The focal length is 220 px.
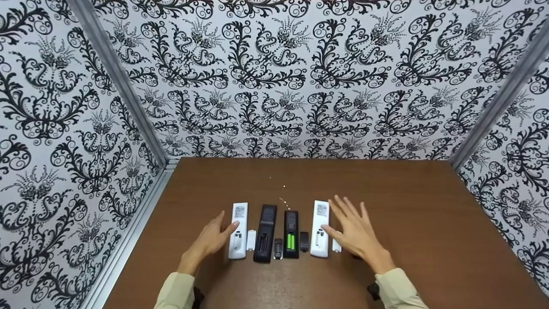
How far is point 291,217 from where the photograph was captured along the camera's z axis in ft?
2.352

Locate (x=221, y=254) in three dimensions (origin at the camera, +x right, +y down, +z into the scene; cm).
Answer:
(-15.1, 29.7, 65.4)

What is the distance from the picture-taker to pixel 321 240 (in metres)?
0.652

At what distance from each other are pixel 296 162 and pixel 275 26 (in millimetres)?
507

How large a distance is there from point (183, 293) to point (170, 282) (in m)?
0.035

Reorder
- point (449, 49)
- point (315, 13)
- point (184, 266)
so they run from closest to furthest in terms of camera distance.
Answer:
point (184, 266) → point (315, 13) → point (449, 49)

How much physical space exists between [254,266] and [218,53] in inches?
23.98

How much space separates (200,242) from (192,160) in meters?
0.491

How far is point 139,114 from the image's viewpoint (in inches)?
32.15

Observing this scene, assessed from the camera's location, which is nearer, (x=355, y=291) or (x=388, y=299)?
(x=388, y=299)

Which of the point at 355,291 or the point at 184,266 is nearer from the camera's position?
the point at 184,266

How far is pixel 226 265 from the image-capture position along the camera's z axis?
0.629 m

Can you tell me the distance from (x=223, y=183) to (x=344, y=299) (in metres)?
0.534

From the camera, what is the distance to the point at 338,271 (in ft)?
1.989

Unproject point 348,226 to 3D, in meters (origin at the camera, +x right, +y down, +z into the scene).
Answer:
(0.185, 0.180, 0.546)

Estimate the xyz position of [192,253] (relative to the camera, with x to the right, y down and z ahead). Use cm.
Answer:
(-18.4, 23.1, 51.2)

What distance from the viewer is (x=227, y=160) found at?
949 mm

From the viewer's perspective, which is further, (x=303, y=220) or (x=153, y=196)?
(x=153, y=196)

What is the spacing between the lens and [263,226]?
2.295 ft

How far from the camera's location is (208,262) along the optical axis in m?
0.637

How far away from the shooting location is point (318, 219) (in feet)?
2.306

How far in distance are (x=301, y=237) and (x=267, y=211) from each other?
13.6cm

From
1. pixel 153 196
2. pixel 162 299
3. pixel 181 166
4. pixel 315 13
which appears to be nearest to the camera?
pixel 162 299
